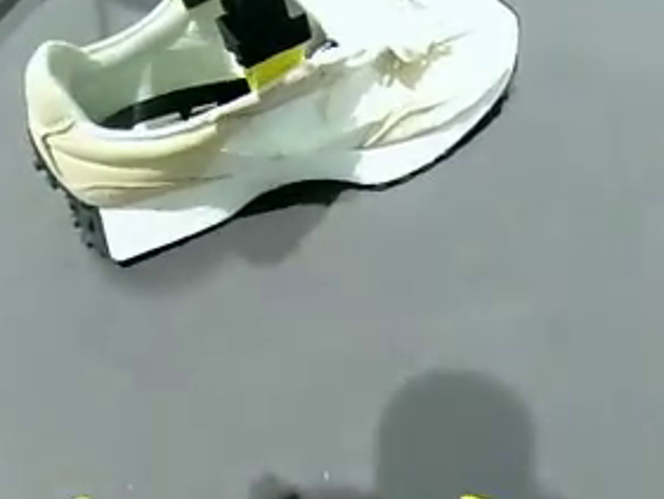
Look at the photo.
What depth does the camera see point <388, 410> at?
22.5 cm
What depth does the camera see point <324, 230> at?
27.2 cm
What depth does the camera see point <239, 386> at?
23.5 cm
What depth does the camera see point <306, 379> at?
23.4 cm
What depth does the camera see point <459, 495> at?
20.3 cm
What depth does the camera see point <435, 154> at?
27.8 cm
